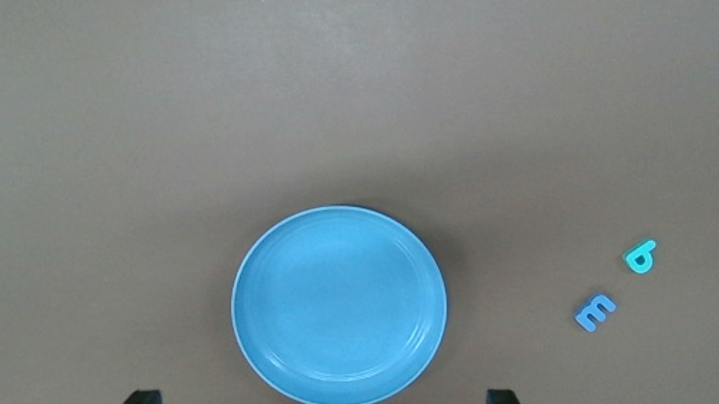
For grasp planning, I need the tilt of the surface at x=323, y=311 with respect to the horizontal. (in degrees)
~1°.
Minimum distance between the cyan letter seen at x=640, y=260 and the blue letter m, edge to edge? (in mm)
~36mm.
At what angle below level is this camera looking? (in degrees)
~79°.
